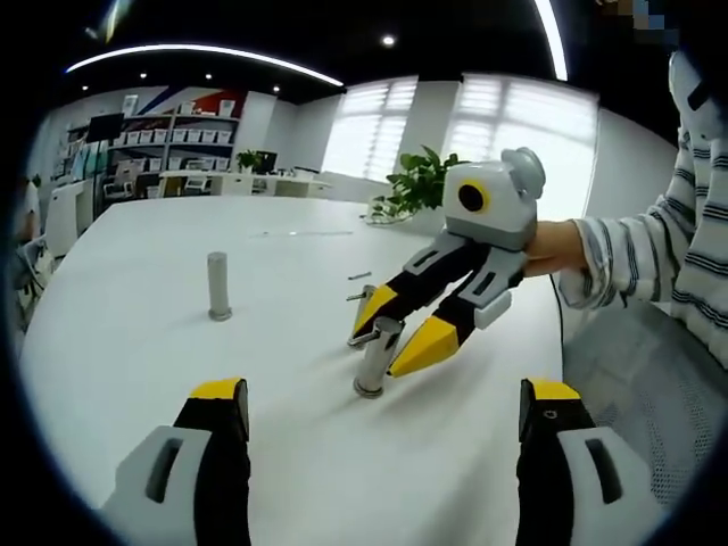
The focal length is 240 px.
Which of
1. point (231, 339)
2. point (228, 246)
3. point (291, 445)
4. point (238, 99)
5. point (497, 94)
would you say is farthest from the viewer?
point (238, 99)

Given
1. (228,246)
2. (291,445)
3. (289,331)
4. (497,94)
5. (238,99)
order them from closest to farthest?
(291,445), (289,331), (228,246), (497,94), (238,99)

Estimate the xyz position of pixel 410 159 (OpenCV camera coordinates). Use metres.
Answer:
(0.124, -0.482, 0.898)

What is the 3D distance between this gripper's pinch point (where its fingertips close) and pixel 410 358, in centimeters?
3.1

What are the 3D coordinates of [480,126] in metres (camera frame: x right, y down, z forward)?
(1.147, -1.717, 2.179)

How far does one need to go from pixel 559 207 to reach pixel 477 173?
2.46 meters

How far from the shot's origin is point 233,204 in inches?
27.34

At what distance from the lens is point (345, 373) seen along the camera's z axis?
0.625ft

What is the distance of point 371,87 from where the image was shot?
310.2cm

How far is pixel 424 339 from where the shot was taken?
148mm

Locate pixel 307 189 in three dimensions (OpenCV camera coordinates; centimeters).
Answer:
(-99.4, -121.4, 306.0)

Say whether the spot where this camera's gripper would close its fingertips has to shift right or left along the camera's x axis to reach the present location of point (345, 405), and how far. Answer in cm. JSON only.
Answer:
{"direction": "left", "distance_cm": 2.9}

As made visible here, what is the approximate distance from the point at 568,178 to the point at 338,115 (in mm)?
3808

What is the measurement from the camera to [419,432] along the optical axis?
148 mm

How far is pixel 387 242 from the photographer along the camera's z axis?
65.3cm

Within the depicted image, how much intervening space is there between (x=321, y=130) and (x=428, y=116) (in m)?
2.40

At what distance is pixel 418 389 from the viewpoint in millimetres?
191

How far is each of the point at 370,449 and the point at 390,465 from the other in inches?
0.69

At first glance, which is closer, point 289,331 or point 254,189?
point 289,331

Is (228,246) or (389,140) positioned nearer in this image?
(228,246)

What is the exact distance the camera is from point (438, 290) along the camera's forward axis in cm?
19.5

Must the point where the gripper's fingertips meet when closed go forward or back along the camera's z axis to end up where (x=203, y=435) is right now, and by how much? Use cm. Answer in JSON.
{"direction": "back", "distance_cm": 6.6}

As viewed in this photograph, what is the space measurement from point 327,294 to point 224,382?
226 millimetres

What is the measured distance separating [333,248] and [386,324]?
0.36m

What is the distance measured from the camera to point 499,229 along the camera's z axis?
0.535 feet

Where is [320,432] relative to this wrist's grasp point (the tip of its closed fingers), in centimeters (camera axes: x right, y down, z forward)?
(-4.3, 4.3, 1.5)

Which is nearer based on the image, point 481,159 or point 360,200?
point 481,159
